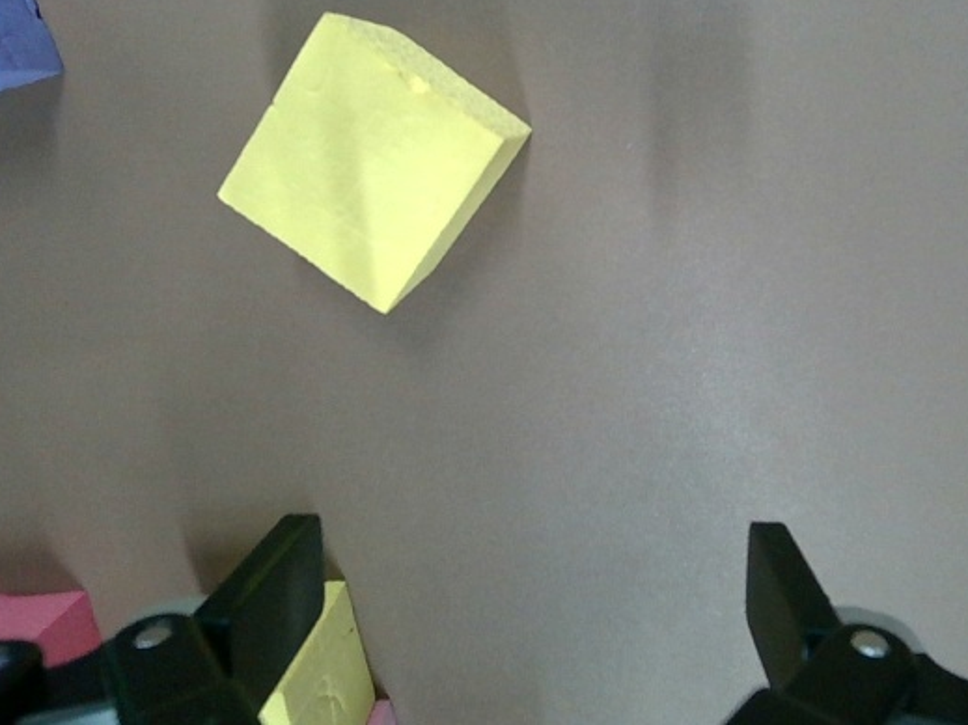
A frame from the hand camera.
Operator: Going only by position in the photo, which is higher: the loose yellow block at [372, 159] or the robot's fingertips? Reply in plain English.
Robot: The loose yellow block at [372, 159] is higher in the photo.
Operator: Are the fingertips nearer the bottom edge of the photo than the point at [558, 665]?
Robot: No.
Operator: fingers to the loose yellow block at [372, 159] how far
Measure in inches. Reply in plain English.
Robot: The loose yellow block at [372, 159] is located 4.5 inches from the end effector's fingertips.
